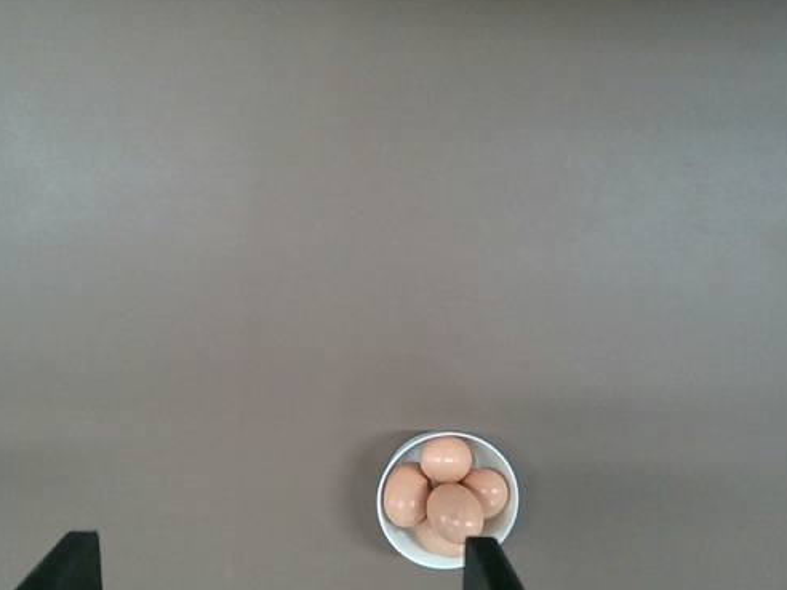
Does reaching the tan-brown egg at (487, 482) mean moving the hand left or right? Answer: right
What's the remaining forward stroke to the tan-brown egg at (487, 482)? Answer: 34.0 cm
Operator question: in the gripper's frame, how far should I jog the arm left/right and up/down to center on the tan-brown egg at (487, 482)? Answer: 14.6 cm to the right and 11.3 cm down
